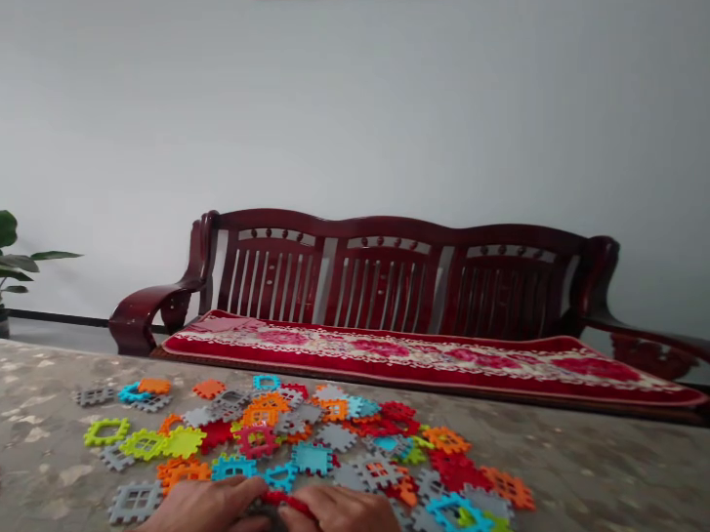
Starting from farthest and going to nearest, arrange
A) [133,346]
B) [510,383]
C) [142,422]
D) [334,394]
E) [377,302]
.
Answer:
[377,302], [510,383], [133,346], [334,394], [142,422]

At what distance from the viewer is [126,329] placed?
757 mm

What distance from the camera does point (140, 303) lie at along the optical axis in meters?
0.82

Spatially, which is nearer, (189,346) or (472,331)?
(189,346)

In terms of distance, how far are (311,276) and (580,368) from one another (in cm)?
106.9

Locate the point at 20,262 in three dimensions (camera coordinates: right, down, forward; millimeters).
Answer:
(-1432, -43, 1027)

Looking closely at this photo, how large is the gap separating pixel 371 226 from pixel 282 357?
85.6 centimetres

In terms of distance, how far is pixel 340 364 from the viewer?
2.926 feet

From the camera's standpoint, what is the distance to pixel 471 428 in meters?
0.55

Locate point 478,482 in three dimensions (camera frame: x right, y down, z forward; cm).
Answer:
(15.4, 36.3, 40.0)

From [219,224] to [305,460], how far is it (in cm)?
129.1

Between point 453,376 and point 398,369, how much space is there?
15.7 cm

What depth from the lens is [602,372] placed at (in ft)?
4.07

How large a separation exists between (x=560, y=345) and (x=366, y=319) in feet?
2.64

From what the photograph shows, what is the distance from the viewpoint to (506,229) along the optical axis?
5.099ft

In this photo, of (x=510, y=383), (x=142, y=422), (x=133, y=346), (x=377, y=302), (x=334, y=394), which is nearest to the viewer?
(x=142, y=422)

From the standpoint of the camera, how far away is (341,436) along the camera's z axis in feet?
1.45

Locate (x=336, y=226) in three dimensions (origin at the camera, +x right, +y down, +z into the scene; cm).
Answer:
(-9.2, -22.7, 142.5)

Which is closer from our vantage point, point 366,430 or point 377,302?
point 366,430

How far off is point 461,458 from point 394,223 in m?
1.17

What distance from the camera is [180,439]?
0.35 metres

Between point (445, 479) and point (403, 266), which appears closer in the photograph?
point (445, 479)

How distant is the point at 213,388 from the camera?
0.50 metres
